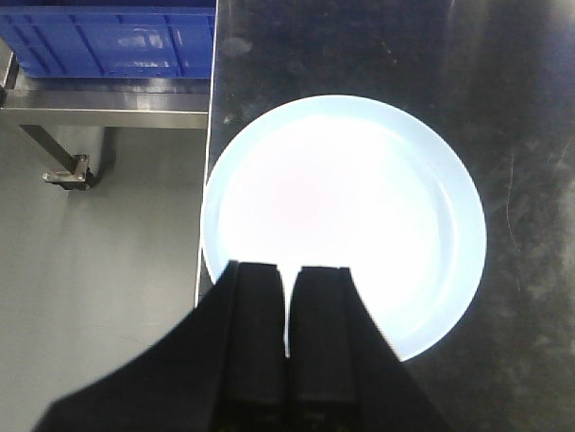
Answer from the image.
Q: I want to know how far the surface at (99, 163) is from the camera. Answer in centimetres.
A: 123.6
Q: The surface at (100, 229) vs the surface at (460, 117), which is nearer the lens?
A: surface at (460, 117)
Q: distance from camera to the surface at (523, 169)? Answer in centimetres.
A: 33.6
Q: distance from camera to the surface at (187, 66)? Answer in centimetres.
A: 80.1
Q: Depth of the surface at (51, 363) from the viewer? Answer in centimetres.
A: 106.3
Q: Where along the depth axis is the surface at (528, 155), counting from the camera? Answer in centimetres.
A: 33.9
